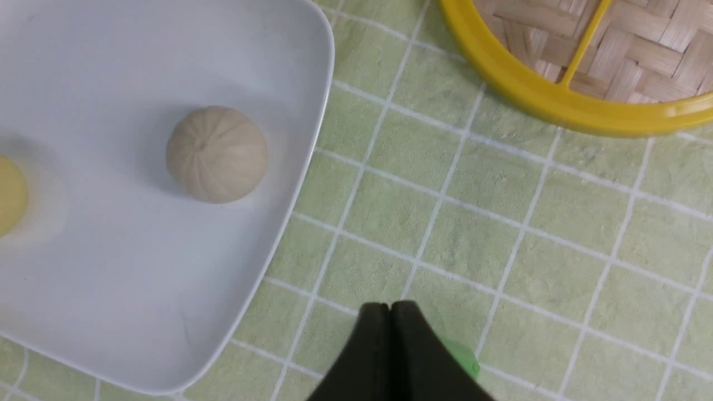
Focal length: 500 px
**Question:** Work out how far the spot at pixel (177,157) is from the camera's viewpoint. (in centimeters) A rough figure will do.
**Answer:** Around 26 centimeters.

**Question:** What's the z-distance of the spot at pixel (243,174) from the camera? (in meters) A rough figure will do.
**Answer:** Around 0.27 meters.

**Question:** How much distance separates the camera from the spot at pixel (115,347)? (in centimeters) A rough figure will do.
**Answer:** Around 29 centimeters.

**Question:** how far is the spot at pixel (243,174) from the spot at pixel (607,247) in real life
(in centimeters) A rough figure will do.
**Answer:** Around 20 centimeters.

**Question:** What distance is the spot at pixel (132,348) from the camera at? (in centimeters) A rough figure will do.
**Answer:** Around 29 centimeters.

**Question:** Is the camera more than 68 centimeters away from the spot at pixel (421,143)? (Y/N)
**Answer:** N.

